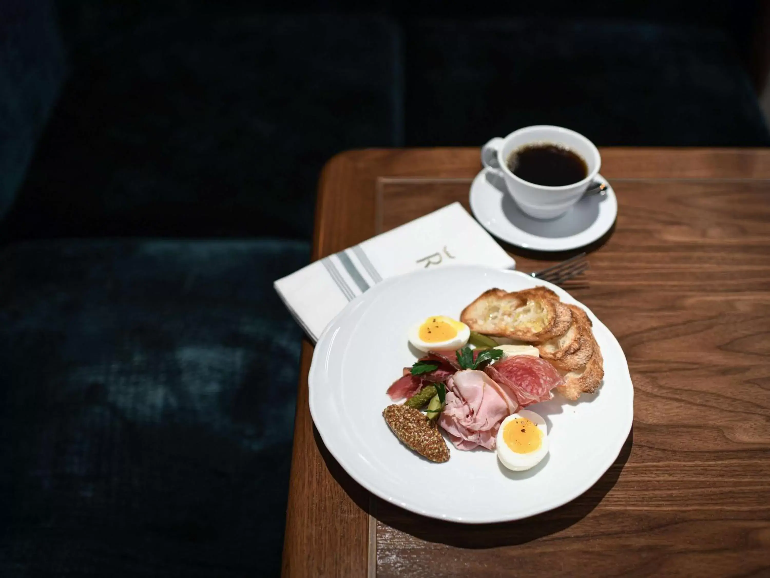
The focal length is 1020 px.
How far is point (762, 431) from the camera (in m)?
0.884
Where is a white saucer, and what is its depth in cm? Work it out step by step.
Pixel: (537, 229)
Endpoints: (470, 207), (610, 226)
Size in pixels = √((610 - 470)² + (226 - 207)²) = 141 px
Real size ≈ 14.4 cm
Depth = focal length × real size / size in pixels = 1020 × 14.4 / 141 = 104.2 cm
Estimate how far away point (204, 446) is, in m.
1.092
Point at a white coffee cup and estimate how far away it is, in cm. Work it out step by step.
Pixel: (541, 193)
Endpoints: (481, 154), (597, 183)
Size in pixels = √((597 - 481)² + (183 - 154)²) = 120 px
Real size ≈ 11.9 cm
Depth = focal length × real size / size in pixels = 1020 × 11.9 / 120 = 101.2 cm
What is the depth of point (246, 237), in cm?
134.8
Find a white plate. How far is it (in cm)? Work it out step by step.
Pixel: (475, 472)
Endpoints: (313, 356), (611, 462)
Size in pixels = √((611 - 313)² + (462 - 356)²) = 316 px
Real size ≈ 26.5 cm
Depth = focal length × real size / size in pixels = 1020 × 26.5 / 316 = 85.5 cm
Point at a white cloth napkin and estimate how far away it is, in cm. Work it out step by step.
Pixel: (386, 263)
Endpoints: (285, 300), (483, 230)
Size in pixels = √((483 - 285)² + (300 - 230)²) = 210 px
Real size ≈ 20.5 cm
Depth = focal length × real size / size in pixels = 1020 × 20.5 / 210 = 99.6 cm
